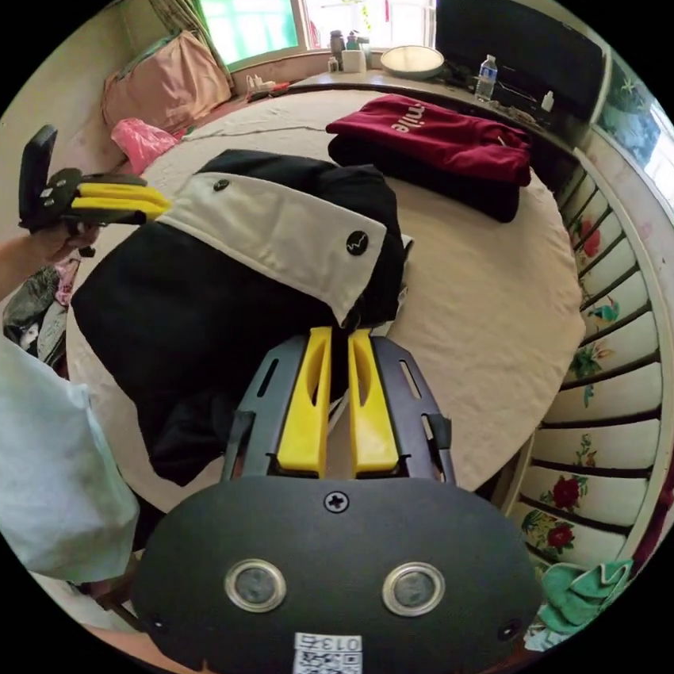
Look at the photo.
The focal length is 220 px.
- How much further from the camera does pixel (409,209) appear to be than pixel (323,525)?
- About 24.8cm.
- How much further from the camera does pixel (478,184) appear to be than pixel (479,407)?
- About 4.6cm.
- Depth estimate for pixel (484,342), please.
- 22.0cm, roughly.
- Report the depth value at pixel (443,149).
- The camera is 24.0cm from pixel (443,149).
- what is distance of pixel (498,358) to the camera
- Roughly 21.3cm.
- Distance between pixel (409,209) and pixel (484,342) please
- Estimated: 21.5cm.
